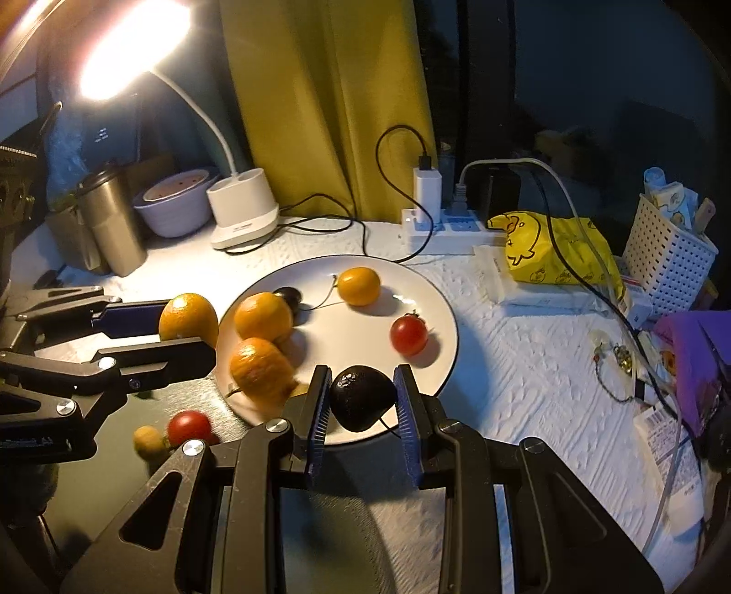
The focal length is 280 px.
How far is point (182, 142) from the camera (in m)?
0.384
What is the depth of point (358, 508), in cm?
12.3
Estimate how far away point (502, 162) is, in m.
0.221
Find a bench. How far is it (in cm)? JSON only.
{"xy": [516, 366], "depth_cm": 18.6}
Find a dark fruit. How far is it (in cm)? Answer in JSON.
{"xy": [362, 396], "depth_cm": 10.5}
